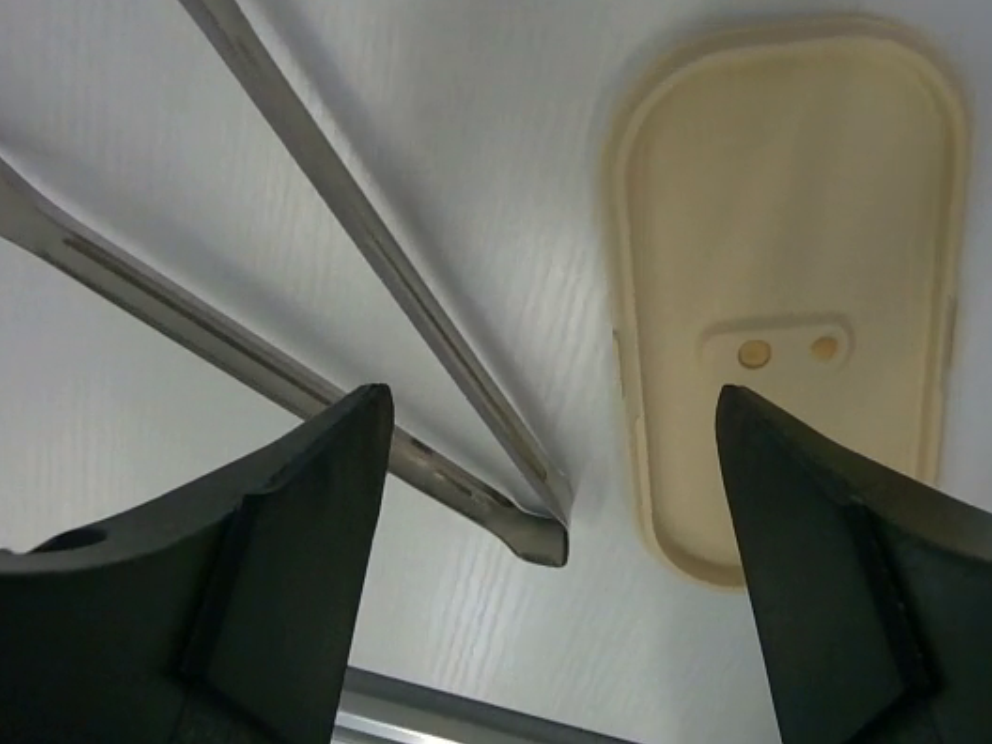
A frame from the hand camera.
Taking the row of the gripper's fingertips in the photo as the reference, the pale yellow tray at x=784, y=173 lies above it.
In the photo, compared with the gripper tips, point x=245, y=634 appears lower.
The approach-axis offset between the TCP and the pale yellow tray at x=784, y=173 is 0.077 metres.
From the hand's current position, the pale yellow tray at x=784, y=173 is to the right.
